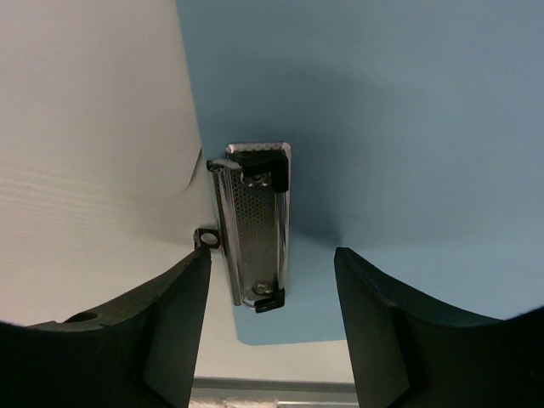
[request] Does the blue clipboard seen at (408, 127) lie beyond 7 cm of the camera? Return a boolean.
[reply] True
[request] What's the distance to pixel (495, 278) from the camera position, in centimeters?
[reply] 18.4 cm or so.
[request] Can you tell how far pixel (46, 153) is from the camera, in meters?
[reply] The depth is 0.113 m.
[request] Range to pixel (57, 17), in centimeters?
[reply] The depth is 8.6 cm.
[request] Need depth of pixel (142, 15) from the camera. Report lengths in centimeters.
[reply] It's about 8.7 cm away.
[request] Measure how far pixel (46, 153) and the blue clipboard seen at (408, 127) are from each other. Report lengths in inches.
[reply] Straight line: 4.9 in.
